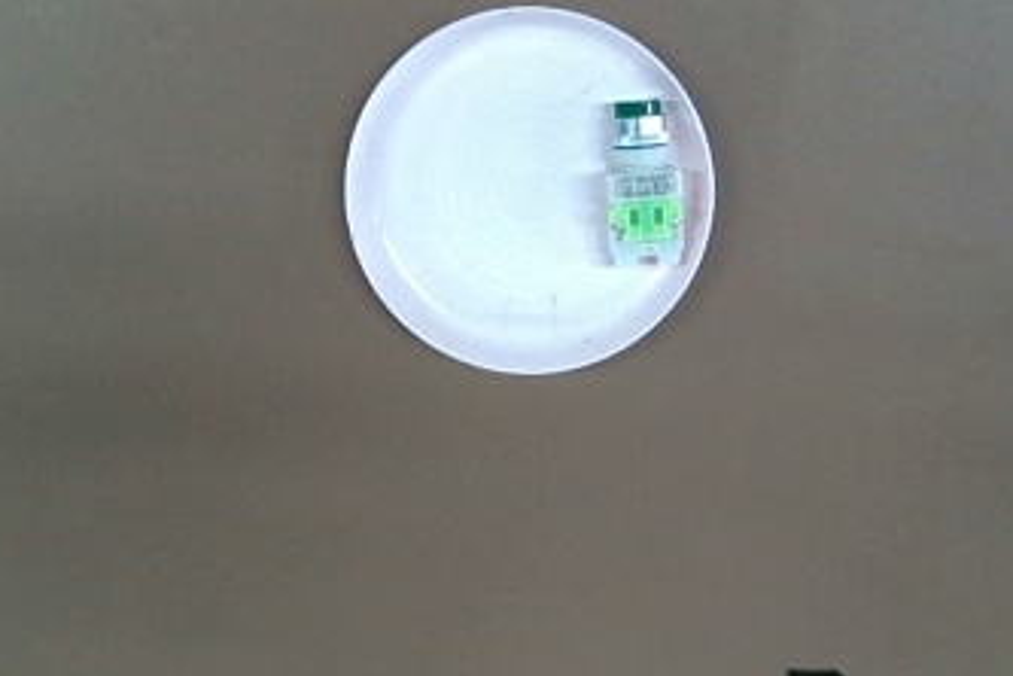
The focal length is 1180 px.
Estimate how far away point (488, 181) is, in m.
0.606
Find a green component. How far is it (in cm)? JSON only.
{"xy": [646, 223], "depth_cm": 57.8}
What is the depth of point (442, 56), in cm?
59.1
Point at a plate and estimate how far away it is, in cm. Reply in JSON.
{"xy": [479, 162], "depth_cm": 60.4}
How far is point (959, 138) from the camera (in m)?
0.595
